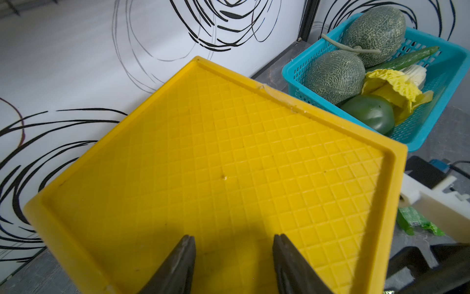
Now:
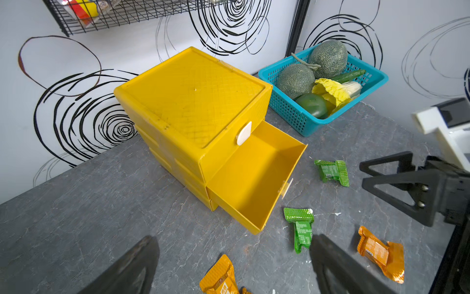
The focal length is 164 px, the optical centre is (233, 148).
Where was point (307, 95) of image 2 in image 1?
[362, 100]
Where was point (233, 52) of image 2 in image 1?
[236, 44]
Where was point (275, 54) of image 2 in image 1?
[287, 37]
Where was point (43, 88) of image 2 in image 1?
out of view
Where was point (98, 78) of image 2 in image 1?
[22, 132]
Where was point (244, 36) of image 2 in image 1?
[251, 17]
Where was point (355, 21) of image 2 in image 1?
out of view
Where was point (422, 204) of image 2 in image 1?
out of view
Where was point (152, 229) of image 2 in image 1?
out of view
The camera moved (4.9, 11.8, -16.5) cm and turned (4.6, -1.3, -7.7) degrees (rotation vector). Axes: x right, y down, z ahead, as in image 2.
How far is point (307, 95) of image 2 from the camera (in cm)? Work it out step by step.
Match in image 1: (362, 100)
Lens distortion: small
Without the rotation = (362, 100) rotated by (-4.6, 1.3, 7.7) degrees = (370, 131)
Parallax in x = 370 − 307 = 63 px
Pixels from centre = 370 − 233 = 137 px
Depth = (focal length × move right − pixels from centre × move ahead) / parallax = (164 × 4.9 − 137 × (-16.5)) / 63 = (803.6 − (-2260.5)) / 63 = 3064.1 / 63 = 48.6 cm
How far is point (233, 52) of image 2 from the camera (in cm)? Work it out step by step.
Match in image 1: (236, 44)
Lens distortion: small, but non-square pixels can throw off triangulation
Estimated depth ≈ 59.5 cm
